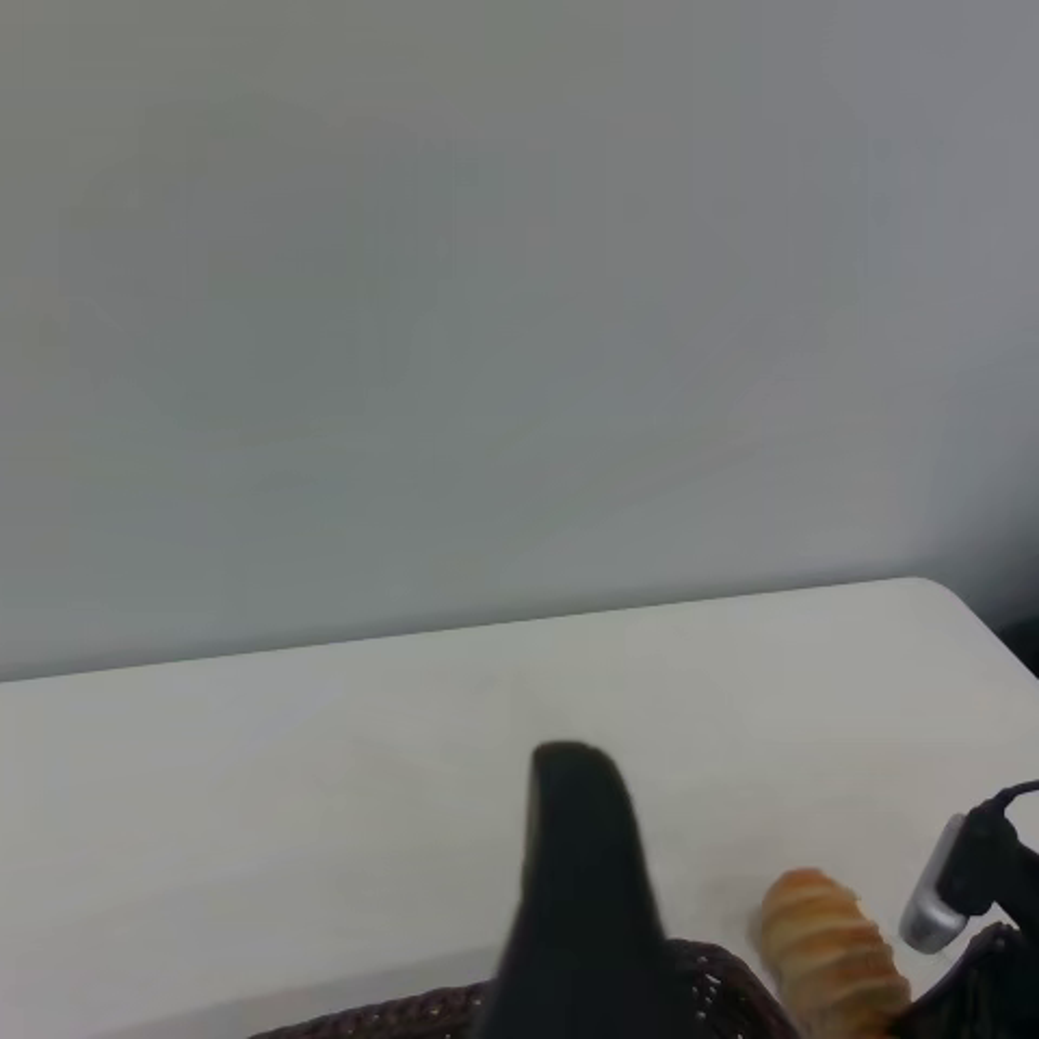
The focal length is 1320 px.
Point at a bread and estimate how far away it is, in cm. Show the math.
Position in the image: (830, 957)
Edge pixels: (777, 982), (878, 932)
Size in pixels = √((878 - 777)² + (982 - 932)²) = 113 px
Actual size ≈ 5.1 cm
Distance from the camera = focal length × actual size / size in pixels = 1320 × 5.1 / 113 = 59.6 cm
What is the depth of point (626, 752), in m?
0.78
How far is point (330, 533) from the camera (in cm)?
75.9
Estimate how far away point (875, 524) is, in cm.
91.2
